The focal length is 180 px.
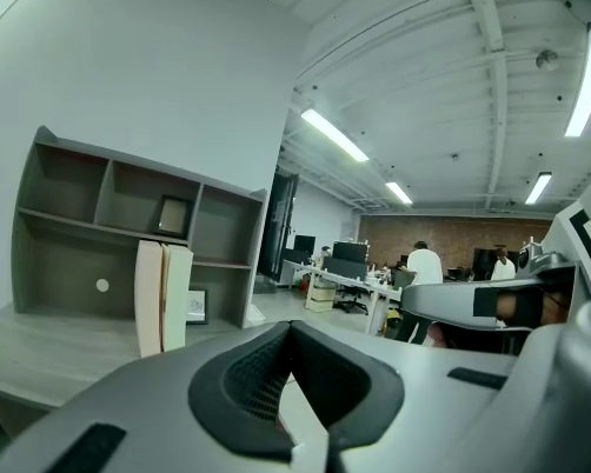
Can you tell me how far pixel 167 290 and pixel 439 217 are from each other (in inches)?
211.75

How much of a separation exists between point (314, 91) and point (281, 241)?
98.21 inches

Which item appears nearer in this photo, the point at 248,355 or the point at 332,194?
the point at 248,355

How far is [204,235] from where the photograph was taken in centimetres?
67.1

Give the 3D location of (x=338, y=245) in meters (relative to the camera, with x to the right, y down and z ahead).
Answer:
(0.688, 0.140, 2.821)

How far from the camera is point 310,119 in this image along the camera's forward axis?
1.640 metres

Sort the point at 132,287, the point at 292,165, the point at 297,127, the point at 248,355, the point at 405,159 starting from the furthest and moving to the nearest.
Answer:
the point at 292,165, the point at 405,159, the point at 297,127, the point at 132,287, the point at 248,355

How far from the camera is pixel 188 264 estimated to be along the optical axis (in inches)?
16.85

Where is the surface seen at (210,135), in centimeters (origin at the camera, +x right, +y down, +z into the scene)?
(-34.9, -42.0, 63.6)

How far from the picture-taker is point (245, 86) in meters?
0.700

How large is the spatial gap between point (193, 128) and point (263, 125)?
34.1 cm

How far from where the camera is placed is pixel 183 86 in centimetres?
52.5

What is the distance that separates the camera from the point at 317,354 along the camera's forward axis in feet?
0.266

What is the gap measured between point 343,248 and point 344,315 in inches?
47.20

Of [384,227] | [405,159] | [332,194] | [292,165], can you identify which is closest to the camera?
[405,159]

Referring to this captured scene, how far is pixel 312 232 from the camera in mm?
4176

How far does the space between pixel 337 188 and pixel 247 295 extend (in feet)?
13.366

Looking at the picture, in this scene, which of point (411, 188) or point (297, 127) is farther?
point (411, 188)

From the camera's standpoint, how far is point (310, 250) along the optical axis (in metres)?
3.296

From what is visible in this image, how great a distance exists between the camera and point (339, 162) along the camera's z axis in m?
3.174

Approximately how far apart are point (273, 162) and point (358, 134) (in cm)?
208.7

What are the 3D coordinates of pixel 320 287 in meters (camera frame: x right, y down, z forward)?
(0.432, 0.866, 2.945)

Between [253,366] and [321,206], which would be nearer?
[253,366]
